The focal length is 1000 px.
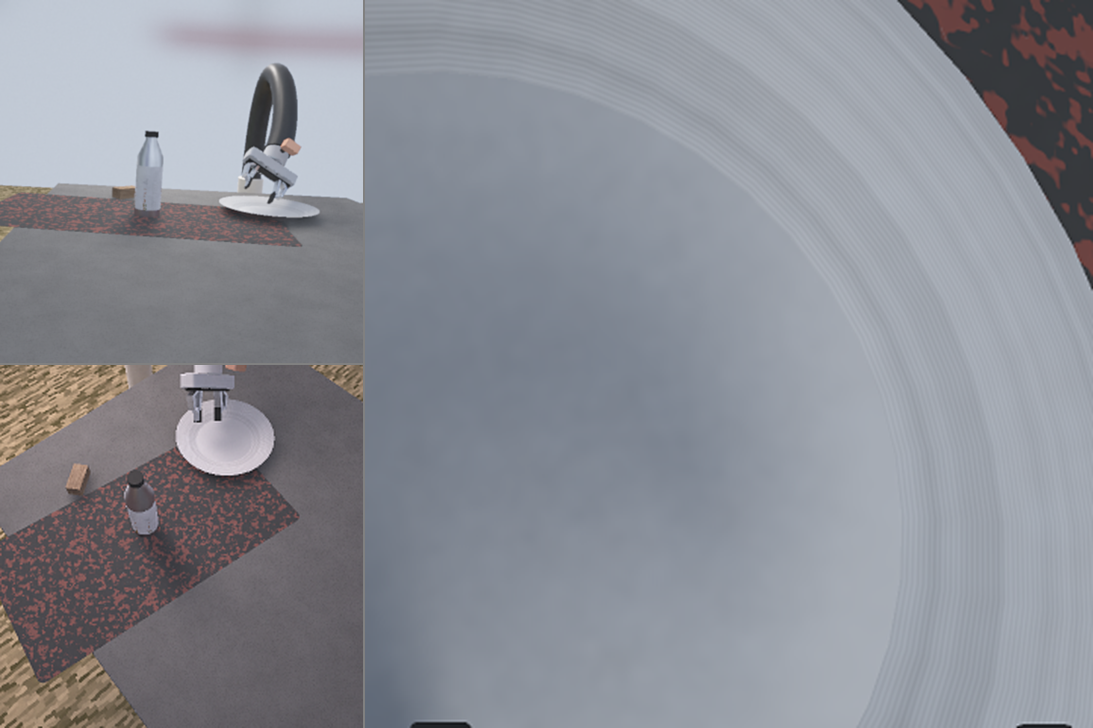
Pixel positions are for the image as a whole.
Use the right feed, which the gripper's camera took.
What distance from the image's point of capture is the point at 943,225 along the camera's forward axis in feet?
0.667

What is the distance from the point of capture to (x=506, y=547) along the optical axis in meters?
0.149

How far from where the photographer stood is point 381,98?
0.163 m

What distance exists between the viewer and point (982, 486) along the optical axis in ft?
0.627

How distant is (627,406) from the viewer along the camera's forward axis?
6.54 inches

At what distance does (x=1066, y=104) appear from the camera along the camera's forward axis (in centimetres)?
26.1

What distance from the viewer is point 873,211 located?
0.200 m

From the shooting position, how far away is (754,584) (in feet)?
0.546
